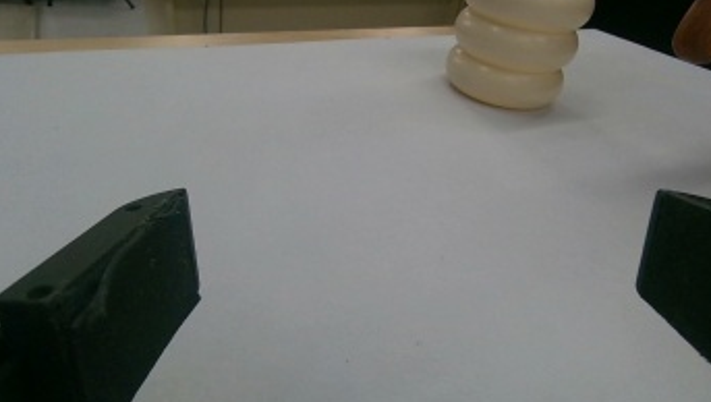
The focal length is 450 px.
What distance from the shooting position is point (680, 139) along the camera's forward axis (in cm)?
36.8

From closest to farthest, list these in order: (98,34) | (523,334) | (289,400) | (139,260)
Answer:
(139,260), (289,400), (523,334), (98,34)

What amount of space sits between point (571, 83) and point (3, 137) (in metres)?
0.470

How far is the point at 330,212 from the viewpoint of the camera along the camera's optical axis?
232 mm

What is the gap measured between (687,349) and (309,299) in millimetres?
159

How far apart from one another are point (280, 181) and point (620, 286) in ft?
0.590

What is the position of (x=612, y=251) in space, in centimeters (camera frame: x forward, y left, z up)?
(23.2, -13.6, -2.7)

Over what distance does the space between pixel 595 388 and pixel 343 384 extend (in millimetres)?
94

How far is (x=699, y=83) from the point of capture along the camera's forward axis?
505 mm

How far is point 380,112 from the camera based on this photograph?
33.8 centimetres

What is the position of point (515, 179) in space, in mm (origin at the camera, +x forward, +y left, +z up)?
(281, -101, 14)

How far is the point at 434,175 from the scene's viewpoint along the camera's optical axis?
0.274 m

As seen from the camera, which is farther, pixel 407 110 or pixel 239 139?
pixel 407 110

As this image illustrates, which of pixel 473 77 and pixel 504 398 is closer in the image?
pixel 504 398

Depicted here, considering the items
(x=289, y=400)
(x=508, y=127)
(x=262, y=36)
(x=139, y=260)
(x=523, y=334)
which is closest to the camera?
(x=139, y=260)

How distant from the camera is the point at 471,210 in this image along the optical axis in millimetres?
247

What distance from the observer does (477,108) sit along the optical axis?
1.208 feet

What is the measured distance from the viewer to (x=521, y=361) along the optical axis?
170 mm

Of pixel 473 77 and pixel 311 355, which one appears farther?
pixel 473 77

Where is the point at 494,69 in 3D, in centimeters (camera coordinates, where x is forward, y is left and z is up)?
(36.0, -11.3, 10.7)

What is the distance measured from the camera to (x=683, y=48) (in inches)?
10.54

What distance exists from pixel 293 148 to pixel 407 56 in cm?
23.2

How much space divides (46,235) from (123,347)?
0.160 m
